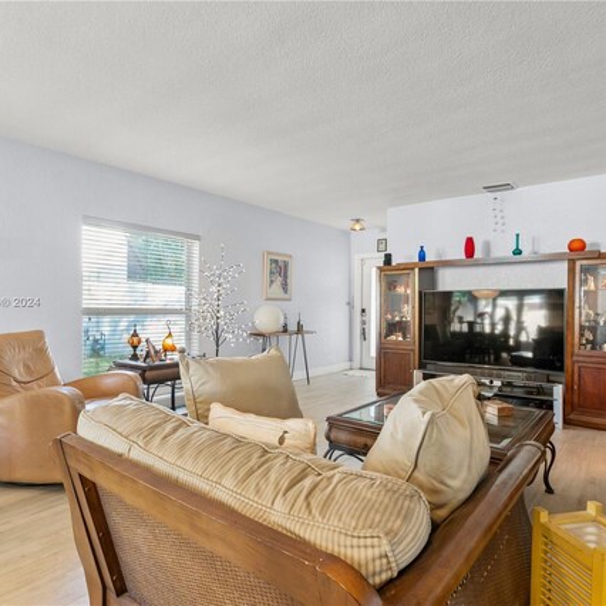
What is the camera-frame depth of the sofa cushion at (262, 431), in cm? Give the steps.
Edge pixels: (207, 419), (316, 438)
True size across the view ~ 29.3 cm
Apparent size = sqrt((316 - 207)**2 + (438 - 419)**2) = 111 px
Focal length ~ 450 px
Distance = focal length * true size / apparent size = 450 * 29.3 / 111 = 118.8 cm
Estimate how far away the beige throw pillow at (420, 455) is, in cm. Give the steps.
Edge pixels: (469, 374), (392, 477)
True size across the view ~ 26.3 cm
Apparent size = sqrt((469 - 392)**2 + (477 - 374)**2) = 129 px
Distance = focal length * true size / apparent size = 450 * 26.3 / 129 = 91.7 cm
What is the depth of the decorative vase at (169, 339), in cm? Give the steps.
Edge pixels: (166, 322), (174, 354)
True size across the view ~ 30.3 cm
Apparent size = sqrt((174 - 166)**2 + (354 - 322)**2) = 33 px
Distance = focal length * true size / apparent size = 450 * 30.3 / 33 = 413.2 cm
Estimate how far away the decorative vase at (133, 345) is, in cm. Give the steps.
Edge pixels: (136, 325), (131, 360)
True size across the view ~ 32.1 cm
Apparent size = sqrt((136 - 131)**2 + (360 - 325)**2) = 35 px
Distance = focal length * true size / apparent size = 450 * 32.1 / 35 = 412.7 cm
